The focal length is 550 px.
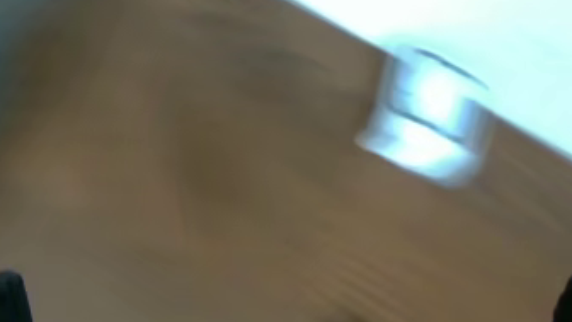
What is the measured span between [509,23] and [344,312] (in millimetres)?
364

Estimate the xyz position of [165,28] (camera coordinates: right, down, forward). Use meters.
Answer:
(-0.135, -0.150, 0.613)

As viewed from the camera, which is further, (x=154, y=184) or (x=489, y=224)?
(x=489, y=224)

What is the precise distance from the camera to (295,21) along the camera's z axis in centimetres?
67.9

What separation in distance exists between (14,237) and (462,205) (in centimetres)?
49.2

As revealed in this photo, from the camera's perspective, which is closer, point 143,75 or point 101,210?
point 101,210

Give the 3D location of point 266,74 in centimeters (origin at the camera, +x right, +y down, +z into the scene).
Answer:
(-2.3, -10.2, 64.2)

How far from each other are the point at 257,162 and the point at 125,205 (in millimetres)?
146

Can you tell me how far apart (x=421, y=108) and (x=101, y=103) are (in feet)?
1.128

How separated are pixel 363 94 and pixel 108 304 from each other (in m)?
0.373

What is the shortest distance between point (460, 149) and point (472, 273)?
5.84 inches

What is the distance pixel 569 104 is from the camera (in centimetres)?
69.3

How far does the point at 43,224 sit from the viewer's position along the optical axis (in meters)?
0.508

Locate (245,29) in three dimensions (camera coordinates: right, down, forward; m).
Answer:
(-0.048, -0.157, 0.650)

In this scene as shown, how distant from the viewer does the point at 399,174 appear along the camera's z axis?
0.664 meters

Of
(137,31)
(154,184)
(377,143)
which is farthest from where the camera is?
(377,143)

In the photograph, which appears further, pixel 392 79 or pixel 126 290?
pixel 392 79

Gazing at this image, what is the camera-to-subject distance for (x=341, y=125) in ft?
2.152

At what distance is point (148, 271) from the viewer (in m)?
0.529

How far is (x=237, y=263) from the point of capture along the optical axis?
562mm

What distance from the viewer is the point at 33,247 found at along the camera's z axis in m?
0.499

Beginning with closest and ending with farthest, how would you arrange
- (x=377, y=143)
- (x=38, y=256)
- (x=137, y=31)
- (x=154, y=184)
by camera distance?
(x=38, y=256), (x=154, y=184), (x=137, y=31), (x=377, y=143)

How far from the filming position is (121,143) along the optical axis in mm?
555
